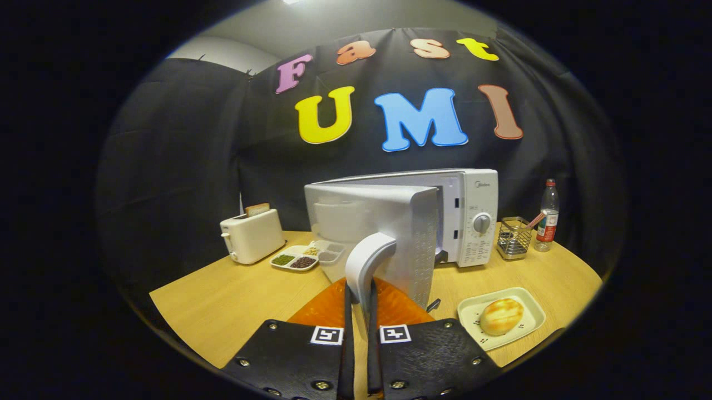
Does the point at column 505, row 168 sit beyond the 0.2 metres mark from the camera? yep
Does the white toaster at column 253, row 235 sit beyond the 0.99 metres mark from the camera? nope
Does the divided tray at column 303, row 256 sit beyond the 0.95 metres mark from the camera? nope
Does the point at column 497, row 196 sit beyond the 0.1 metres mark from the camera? yep
